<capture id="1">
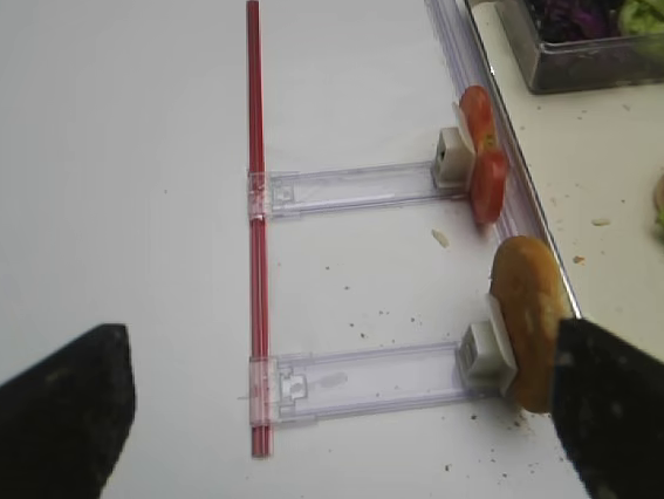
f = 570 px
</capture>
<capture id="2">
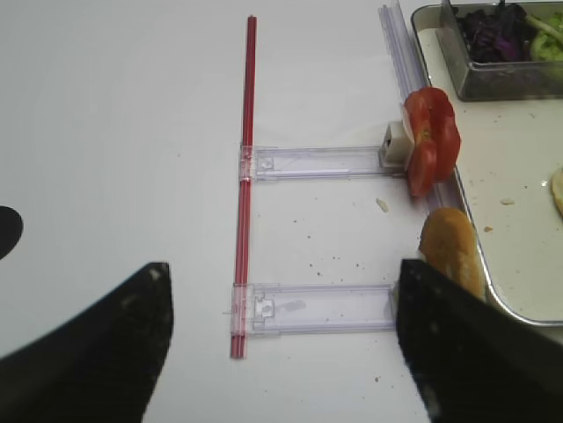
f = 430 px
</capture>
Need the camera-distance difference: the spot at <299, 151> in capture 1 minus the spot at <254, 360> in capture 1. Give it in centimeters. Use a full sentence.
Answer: Taking the spot at <254, 360> in capture 1 as the reference, the spot at <299, 151> in capture 1 is farther away by 8.3 centimeters.
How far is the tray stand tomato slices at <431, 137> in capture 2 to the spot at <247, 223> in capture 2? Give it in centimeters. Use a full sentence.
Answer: The direct distance between the tray stand tomato slices at <431, 137> in capture 2 and the spot at <247, 223> in capture 2 works out to 16.9 centimeters.
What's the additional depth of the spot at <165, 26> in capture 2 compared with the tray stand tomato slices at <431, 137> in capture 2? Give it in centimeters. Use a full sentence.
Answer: From the viewpoint, the spot at <165, 26> in capture 2 is farther than the tray stand tomato slices at <431, 137> in capture 2 by approximately 17.7 centimeters.
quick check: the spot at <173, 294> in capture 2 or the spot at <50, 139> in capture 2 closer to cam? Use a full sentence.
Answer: Comparing the spot at <173, 294> in capture 2 and the spot at <50, 139> in capture 2, the smaller distance from the camera belongs to the spot at <173, 294> in capture 2.
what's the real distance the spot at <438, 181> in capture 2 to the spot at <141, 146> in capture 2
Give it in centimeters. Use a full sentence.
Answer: Going straight from the spot at <438, 181> in capture 2 to the spot at <141, 146> in capture 2 covers 27.9 centimeters.
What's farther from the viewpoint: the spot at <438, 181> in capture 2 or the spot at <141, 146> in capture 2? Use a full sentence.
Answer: Looking at the spot at <438, 181> in capture 2 and the spot at <141, 146> in capture 2, the one further back is the spot at <141, 146> in capture 2.
